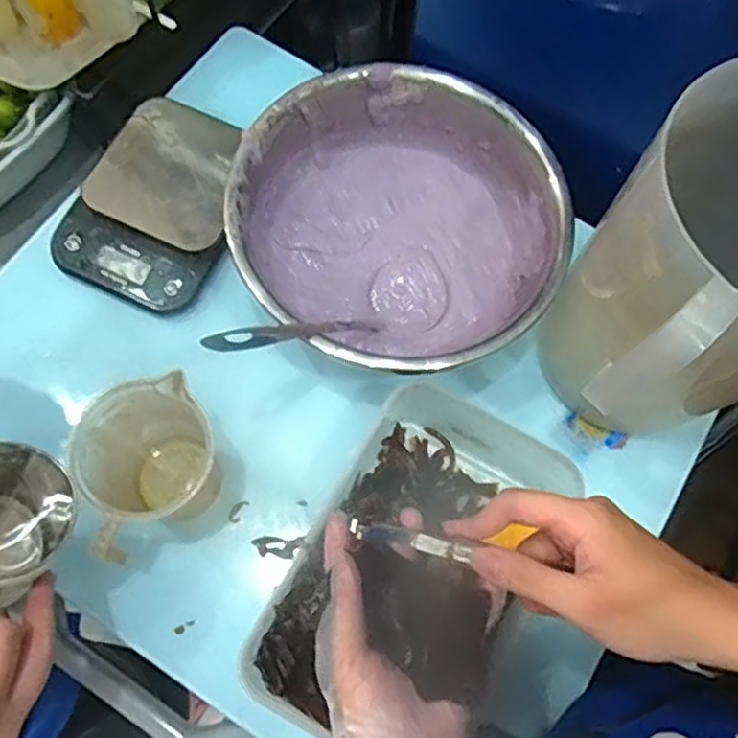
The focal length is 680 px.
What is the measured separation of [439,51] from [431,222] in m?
0.229

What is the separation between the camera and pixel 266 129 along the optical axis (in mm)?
552

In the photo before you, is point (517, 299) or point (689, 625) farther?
point (517, 299)

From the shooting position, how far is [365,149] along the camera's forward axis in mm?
634

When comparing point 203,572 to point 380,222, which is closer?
point 203,572

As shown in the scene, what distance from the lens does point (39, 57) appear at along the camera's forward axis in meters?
0.621

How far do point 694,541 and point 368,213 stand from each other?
3.570ft

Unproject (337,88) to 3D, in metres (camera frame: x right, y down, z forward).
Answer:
(-0.026, -0.238, 0.580)

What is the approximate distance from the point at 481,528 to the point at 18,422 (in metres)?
0.410

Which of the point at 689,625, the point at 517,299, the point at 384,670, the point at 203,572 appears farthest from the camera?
the point at 517,299

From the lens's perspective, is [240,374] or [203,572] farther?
[240,374]

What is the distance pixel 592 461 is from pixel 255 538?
0.292 metres

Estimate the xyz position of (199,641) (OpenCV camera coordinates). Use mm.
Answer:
(-129, 207, 521)

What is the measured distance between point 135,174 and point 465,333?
1.063ft

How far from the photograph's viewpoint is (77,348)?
0.599 metres

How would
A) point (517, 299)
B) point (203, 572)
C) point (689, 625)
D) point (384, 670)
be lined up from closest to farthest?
point (689, 625) < point (384, 670) < point (203, 572) < point (517, 299)

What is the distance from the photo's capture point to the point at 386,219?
0.618 m

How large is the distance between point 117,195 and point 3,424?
219 mm

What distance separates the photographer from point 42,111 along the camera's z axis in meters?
0.630

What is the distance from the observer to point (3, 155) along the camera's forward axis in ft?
2.058

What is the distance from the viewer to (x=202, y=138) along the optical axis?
0.624m

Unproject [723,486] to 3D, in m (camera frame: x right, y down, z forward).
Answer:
(0.652, 0.216, 1.260)

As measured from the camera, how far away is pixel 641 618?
339mm
